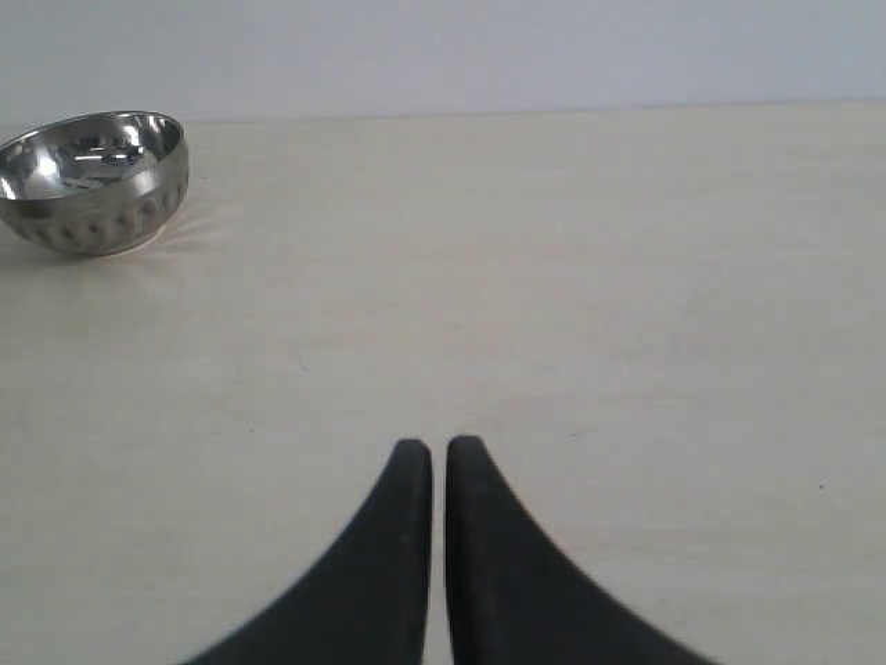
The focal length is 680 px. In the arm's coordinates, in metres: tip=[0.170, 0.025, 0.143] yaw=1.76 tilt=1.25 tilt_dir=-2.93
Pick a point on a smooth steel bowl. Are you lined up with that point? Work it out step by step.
Smooth steel bowl: at (108, 197)
Where the gripper would land if it went straight down: below the image
Offset right in the image ≈ -0.211 m
Offset up in the image ≈ 0.304 m
Image right, in the arm's axes = (cos(yaw), sin(yaw)) = (cos(1.76), sin(1.76)) = (-0.188, 0.982)
Image up, in the arm's axes = (-sin(yaw), cos(yaw)) = (-0.982, -0.188)
Move = offset right × image right + offset up × image up = -0.211 × (-0.188, 0.982) + 0.304 × (-0.982, -0.188) = (-0.259, -0.264) m
Goal = tip + move = (0.170, 0.025) + (-0.259, -0.264) = (-0.089, -0.239) m
Distance to move = √((-0.259)² + (-0.264)²) = 0.370 m
Lined up (within 0.02 m)? 0.370 ≥ 0.02, so no
